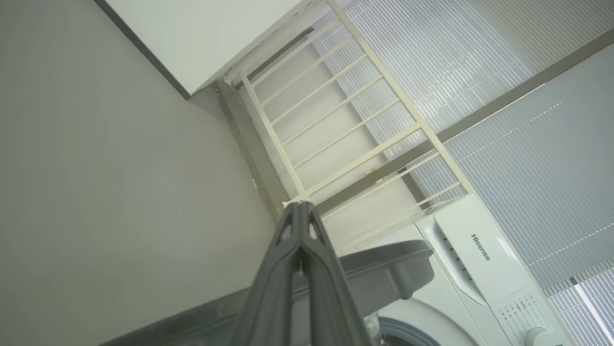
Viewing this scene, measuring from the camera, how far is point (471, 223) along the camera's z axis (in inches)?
17.09

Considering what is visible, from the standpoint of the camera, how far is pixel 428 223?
1.508 ft

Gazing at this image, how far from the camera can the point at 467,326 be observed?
425 millimetres

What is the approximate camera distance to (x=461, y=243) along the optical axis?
0.436 m

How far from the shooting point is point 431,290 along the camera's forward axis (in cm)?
45.2

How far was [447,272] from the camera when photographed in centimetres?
44.5

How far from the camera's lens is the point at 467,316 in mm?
427
